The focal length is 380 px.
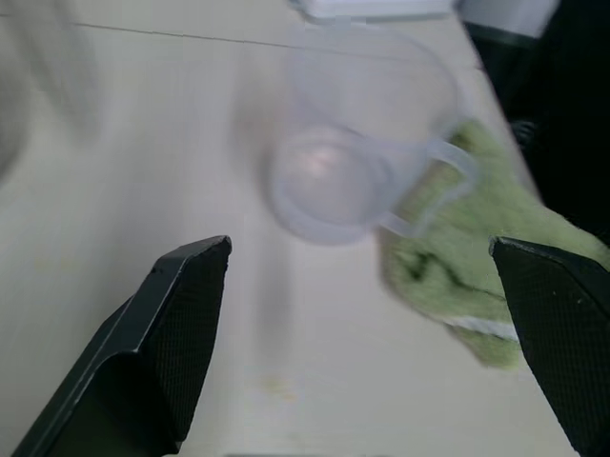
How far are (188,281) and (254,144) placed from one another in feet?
0.77

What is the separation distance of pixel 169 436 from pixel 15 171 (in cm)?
24.0

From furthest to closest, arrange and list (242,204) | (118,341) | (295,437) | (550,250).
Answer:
(242,204)
(295,437)
(550,250)
(118,341)

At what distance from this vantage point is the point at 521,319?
3.44 inches

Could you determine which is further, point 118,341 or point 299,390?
point 299,390

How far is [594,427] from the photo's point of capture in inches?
2.52

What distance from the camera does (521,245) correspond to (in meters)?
0.09

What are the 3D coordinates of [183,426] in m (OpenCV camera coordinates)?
(-0.022, 0.037, 0.069)

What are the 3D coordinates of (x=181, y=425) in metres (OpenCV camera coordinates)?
(-0.022, 0.036, 0.068)

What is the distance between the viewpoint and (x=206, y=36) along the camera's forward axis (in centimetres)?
34.8

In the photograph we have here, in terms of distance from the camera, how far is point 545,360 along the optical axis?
7.8 cm

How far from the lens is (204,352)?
0.08m

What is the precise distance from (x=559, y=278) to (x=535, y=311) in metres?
0.01

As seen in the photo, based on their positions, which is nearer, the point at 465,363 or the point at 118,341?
the point at 118,341

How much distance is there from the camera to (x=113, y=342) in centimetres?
5.8

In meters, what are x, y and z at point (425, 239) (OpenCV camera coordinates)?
(0.078, 0.009, 0.236)

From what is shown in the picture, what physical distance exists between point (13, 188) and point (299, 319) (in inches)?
7.56

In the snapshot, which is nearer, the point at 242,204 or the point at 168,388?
the point at 168,388

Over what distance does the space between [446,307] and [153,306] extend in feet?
0.66

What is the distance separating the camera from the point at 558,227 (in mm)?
251

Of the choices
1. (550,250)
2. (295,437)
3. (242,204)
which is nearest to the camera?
(550,250)

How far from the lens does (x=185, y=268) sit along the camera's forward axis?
0.238 ft

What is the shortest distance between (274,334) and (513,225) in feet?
0.55
